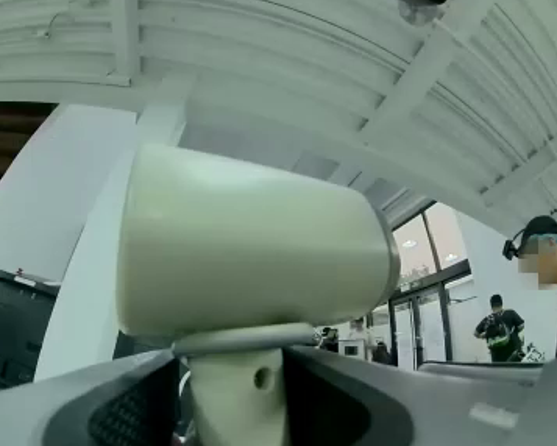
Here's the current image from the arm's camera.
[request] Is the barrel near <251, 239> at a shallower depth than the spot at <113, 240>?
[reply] yes
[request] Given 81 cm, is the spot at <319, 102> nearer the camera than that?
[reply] no
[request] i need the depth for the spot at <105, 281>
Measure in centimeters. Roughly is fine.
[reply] 71
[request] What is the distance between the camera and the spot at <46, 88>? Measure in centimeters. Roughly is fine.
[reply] 113
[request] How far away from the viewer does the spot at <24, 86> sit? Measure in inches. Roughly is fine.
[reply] 41
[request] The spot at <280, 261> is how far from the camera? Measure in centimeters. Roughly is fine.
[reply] 7
